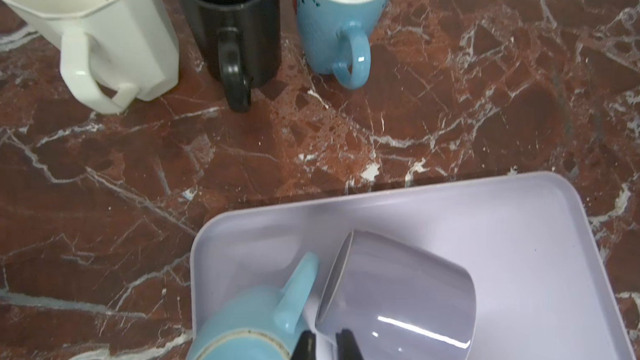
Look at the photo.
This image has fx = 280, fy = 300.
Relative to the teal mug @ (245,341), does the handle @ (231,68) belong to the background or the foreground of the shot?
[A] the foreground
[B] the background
[B]
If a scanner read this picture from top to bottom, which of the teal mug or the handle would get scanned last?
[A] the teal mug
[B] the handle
[A]
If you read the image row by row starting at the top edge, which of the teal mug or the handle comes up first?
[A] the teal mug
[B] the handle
[B]
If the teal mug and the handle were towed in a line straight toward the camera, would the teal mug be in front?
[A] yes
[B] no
[A]
